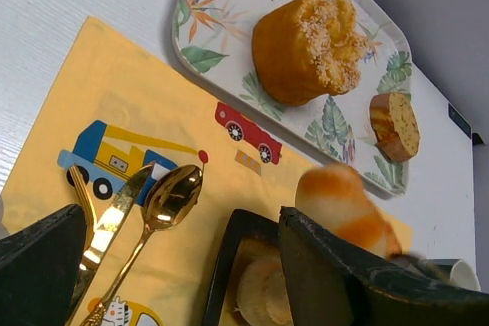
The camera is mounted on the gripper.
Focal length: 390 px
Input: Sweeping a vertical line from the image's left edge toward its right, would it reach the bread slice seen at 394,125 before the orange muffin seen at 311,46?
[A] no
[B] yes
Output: A
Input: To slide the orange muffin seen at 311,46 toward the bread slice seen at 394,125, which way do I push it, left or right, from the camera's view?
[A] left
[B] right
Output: B
